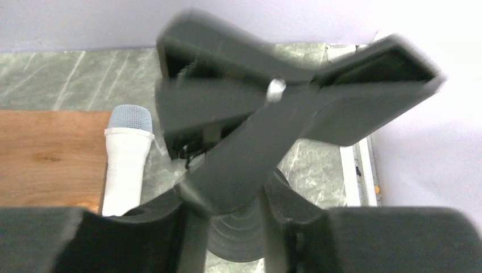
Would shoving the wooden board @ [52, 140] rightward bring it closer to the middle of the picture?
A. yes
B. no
A. yes
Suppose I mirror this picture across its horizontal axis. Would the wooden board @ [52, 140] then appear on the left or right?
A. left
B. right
A. left
